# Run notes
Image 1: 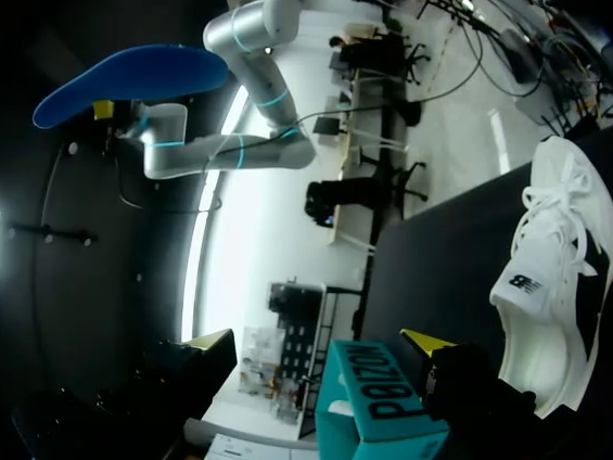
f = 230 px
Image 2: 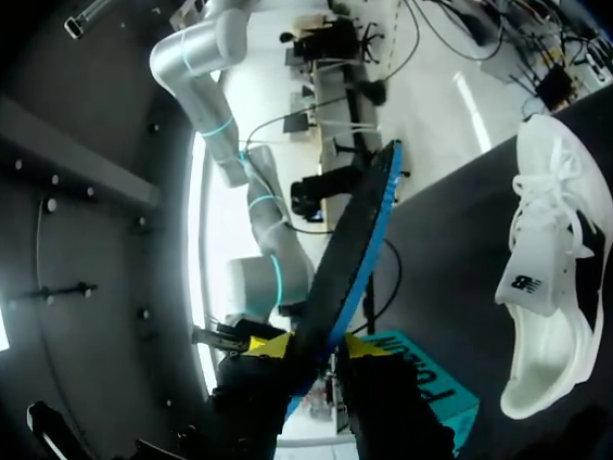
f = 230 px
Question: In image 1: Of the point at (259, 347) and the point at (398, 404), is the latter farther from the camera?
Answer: no

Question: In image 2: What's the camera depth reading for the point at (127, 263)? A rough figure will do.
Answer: Depth: 2.3 m.

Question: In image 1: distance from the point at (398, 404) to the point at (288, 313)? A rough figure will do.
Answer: They're about 2.5 m apart.

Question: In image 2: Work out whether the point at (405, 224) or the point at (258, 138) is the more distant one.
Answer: I'd go with the point at (258, 138).

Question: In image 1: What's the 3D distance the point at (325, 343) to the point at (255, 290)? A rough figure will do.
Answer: 1.3 m or so.

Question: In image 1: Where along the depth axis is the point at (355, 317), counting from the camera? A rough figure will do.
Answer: Its depth is about 3.0 m.

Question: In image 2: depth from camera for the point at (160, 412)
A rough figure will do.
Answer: It's roughly 2.0 m from the lens.

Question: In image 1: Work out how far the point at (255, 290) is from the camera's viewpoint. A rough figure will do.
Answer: 3.1 m or so.

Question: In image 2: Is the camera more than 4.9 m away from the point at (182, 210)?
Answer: no

